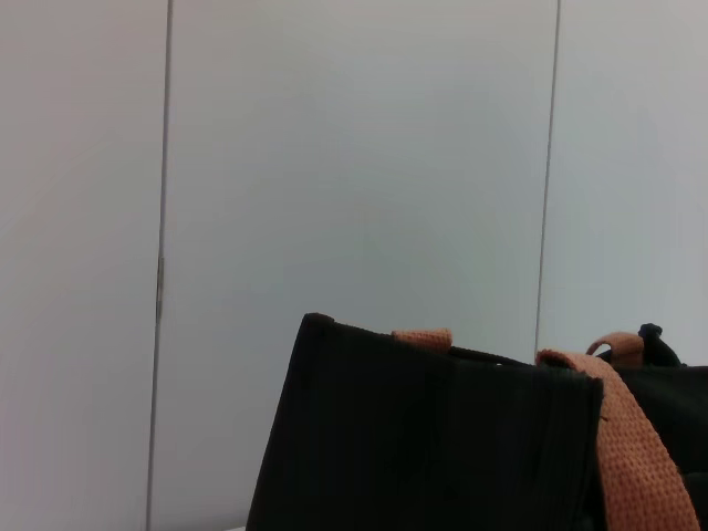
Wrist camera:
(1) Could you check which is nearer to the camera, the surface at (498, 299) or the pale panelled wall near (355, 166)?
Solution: pale panelled wall near (355, 166)
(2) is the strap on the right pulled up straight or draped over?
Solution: draped over
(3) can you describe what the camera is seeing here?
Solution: a plain, pale surface split into panels by thin vertical lines fills most of the view. in front of it, along the bottom, there's a dark fabric item that looks like a bag, with orangey-pink woven straps. more dark material sits at the right edge.
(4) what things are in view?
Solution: pale panels, black fabric item, orangey-pink straps
